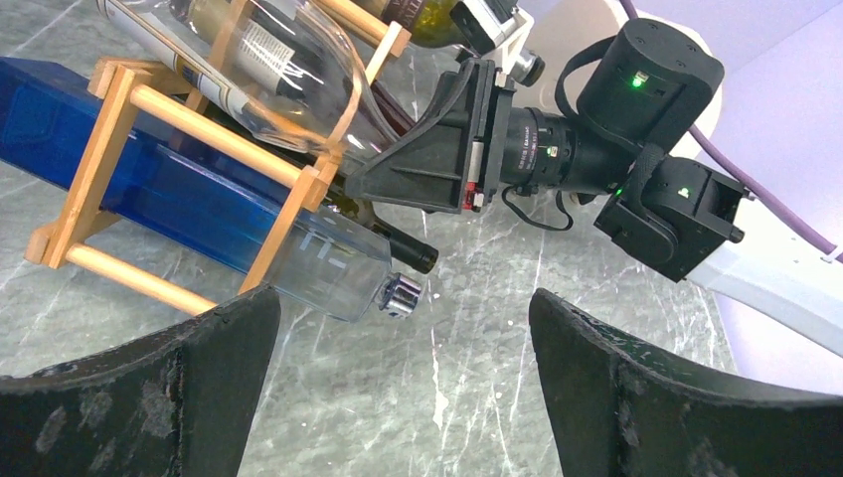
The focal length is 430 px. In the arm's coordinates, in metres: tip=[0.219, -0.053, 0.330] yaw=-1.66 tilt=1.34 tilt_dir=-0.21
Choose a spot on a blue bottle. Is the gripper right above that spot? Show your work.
Blue bottle: pixel (197, 198)
Going straight down, the gripper lands at: (262, 379)
Error right in the image: about -0.081 m
Error up in the image: about 0.097 m
Image right, in the arm's axes = (cos(yaw), sin(yaw)) = (cos(-1.66), sin(-1.66)) = (-0.089, -0.996)
Image up, in the arm's axes = (-sin(yaw), cos(yaw)) = (0.996, -0.089)
Move = error right * image right + error up * image up = -0.081 * (-0.089, -0.996) + 0.097 * (0.996, -0.089) = (0.104, 0.072) m
New position = tip + move = (0.219, -0.053) + (0.104, 0.072) = (0.323, 0.019) m
Distance to move = sqrt(0.104^2 + 0.072^2) = 0.126 m
Lined up (within 0.02 m)? 0.126 >= 0.02, so no
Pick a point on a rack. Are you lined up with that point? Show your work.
Rack: pixel (135, 84)
Going straight down, the gripper lands at: (262, 379)
Error right in the image: about -0.117 m
Error up in the image: about 0.121 m
Image right, in the arm's axes = (cos(yaw), sin(yaw)) = (cos(-1.66), sin(-1.66)) = (-0.089, -0.996)
Image up, in the arm's axes = (-sin(yaw), cos(yaw)) = (0.996, -0.089)
Move = error right * image right + error up * image up = -0.117 * (-0.089, -0.996) + 0.121 * (0.996, -0.089) = (0.131, 0.106) m
New position = tip + move = (0.219, -0.053) + (0.131, 0.106) = (0.350, 0.053) m
Distance to move = sqrt(0.131^2 + 0.106^2) = 0.169 m
Lined up (within 0.02 m)? 0.169 >= 0.02, so no
